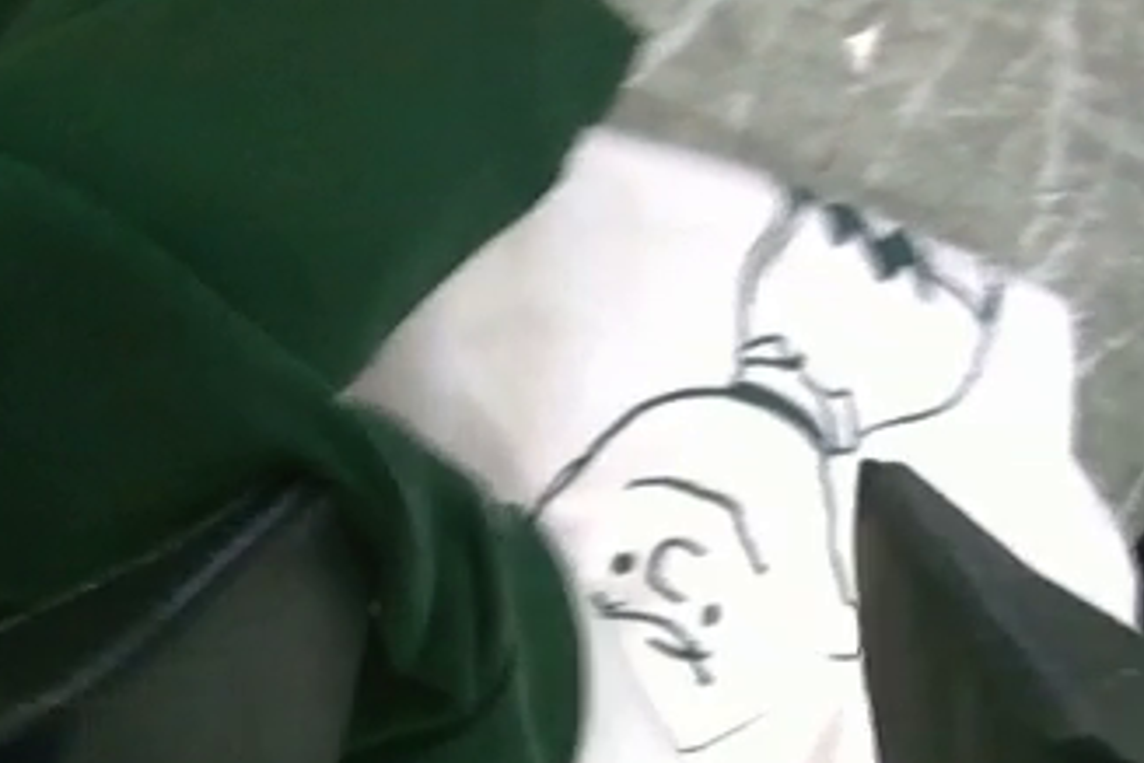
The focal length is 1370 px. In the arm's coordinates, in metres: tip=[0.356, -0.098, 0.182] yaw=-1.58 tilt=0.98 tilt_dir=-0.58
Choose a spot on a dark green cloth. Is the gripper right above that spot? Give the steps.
Dark green cloth: pixel (103, 120)
Where the gripper would land: (139, 336)
Offset right in the picture ~ -0.037 m
Offset up in the picture ~ 0.040 m
Picture right, in the arm's axes = (cos(yaw), sin(yaw)) = (cos(-1.58), sin(-1.58)) = (-0.009, -1.000)
Picture up, in the arm's axes = (-sin(yaw), cos(yaw)) = (1.000, -0.009)
Move = offset right * picture right + offset up * picture up = -0.037 * (-0.009, -1.000) + 0.040 * (1.000, -0.009) = (0.040, 0.037) m
Goal = tip + move = (0.356, -0.098) + (0.040, 0.037) = (0.396, -0.061) m
Length of the move = sqrt(0.040**2 + 0.037**2) = 0.054 m
Lined up (within 0.02 m)? 0.054 >= 0.02, so no
